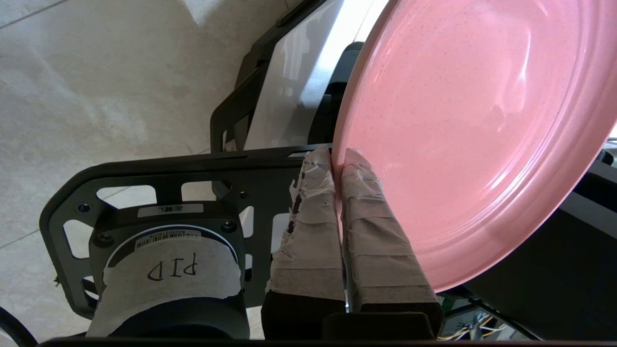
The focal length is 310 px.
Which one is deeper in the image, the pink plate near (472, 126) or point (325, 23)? Point (325, 23).
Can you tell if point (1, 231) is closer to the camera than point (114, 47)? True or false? False.
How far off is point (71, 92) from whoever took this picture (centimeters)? 56.6 centimetres.
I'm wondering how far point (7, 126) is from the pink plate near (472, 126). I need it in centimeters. 74.9 centimetres.
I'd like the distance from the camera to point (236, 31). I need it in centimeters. 60.6 centimetres.
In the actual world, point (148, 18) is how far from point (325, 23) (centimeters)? 34.7 centimetres.
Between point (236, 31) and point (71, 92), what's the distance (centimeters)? 32.5 centimetres.
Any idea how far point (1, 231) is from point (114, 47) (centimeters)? 47.1 centimetres.
